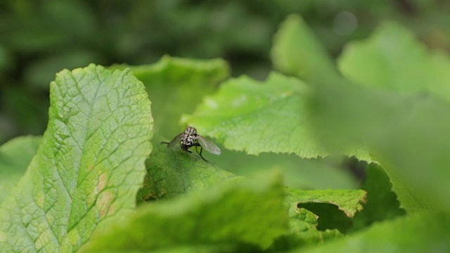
### How far does the camera sit from the fly at column 193, row 142?
A. 5 in
B. 8 in
B

### So how far is the fly at column 193, row 142 from the overlapping leaf at column 258, row 117? Round it.
1 in

